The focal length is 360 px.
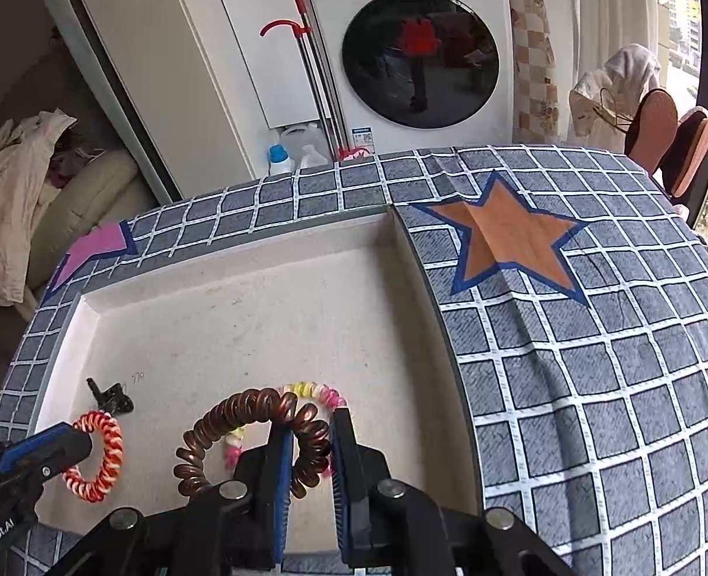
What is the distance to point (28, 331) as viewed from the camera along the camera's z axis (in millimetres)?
297

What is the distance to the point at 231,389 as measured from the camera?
0.208 meters

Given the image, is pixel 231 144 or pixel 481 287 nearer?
pixel 481 287

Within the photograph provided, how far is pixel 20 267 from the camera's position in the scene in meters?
0.661

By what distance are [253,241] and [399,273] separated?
0.109 meters

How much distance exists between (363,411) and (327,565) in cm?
8.6

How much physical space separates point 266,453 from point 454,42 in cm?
119.7

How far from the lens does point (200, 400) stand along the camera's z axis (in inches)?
8.10

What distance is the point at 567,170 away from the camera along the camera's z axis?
0.320 m

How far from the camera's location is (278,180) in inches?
14.67

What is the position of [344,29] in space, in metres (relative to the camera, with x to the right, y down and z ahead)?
(0.002, -0.789, 0.884)

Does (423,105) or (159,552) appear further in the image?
(423,105)

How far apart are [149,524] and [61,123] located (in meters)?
1.219

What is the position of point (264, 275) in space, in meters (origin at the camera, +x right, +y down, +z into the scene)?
(-0.069, -0.011, 0.274)

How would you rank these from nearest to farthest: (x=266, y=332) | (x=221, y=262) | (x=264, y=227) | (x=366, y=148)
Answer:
(x=266, y=332), (x=221, y=262), (x=264, y=227), (x=366, y=148)

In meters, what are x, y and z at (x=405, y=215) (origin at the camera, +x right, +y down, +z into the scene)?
(0.044, -0.061, 0.298)

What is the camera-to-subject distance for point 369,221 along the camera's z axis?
261 millimetres

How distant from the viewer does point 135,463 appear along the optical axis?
0.178 metres

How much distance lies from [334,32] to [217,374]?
108.0cm

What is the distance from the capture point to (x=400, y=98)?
1.055 meters

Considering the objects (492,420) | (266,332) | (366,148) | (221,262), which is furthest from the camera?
(366,148)

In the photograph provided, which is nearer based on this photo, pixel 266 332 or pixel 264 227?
pixel 266 332

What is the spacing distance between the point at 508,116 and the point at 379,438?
1265 mm
